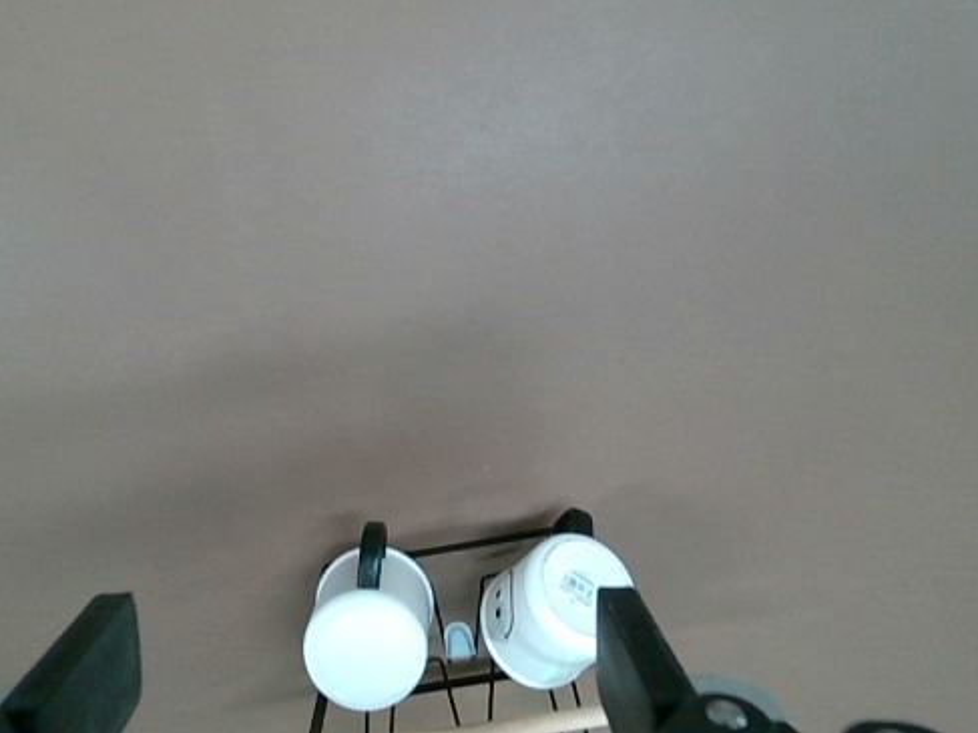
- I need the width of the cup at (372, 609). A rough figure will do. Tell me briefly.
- The true width of the cup at (372, 609) is 8 cm.
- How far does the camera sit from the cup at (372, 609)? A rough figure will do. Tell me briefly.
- Along the camera's viewing axis, the cup at (372, 609) is 54 cm out.
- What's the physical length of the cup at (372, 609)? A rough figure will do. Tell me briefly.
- The estimate for the length of the cup at (372, 609) is 12 cm.
